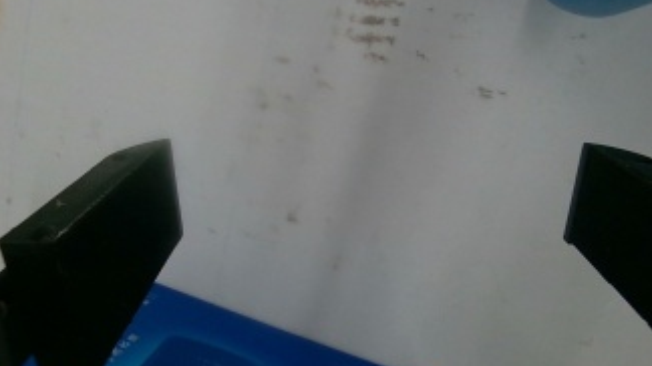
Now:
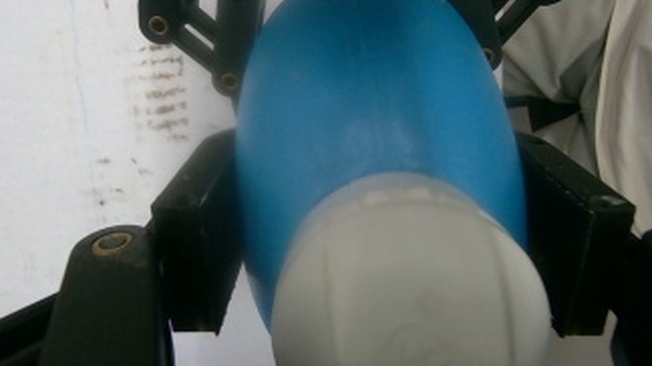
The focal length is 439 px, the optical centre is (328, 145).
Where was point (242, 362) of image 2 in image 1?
[357, 333]
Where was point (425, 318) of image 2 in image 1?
out of view
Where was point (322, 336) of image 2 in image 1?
out of view
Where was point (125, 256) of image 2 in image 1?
on the gripper
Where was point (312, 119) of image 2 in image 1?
out of view
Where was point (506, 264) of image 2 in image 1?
out of view
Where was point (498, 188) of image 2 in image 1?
out of view
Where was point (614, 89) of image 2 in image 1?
out of view
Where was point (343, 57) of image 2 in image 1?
out of view
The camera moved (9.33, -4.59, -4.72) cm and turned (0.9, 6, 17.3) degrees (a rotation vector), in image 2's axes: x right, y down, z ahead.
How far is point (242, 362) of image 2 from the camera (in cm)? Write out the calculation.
Match in image 1: (357, 333)
Lens distortion: small
Without the rotation = (357, 333) rotated by (-0.9, -6, -17.3) degrees = (367, 329)
Parallax in x = 367 - 242 = 125 px
Pixels from centre = 367 - 328 = 39 px
Depth = (focal length · move right - pixels from centre · move ahead) / parallax = (439 · 9.33 - 39 · (-4.72)) / 125 = (4095.87 - (-184.08)) / 125 = 4279.95 / 125 = 34.2 cm
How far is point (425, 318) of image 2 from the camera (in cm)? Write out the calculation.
Match in image 1: out of view, so can't triangulate
Estimated depth ≈ 5.3 cm
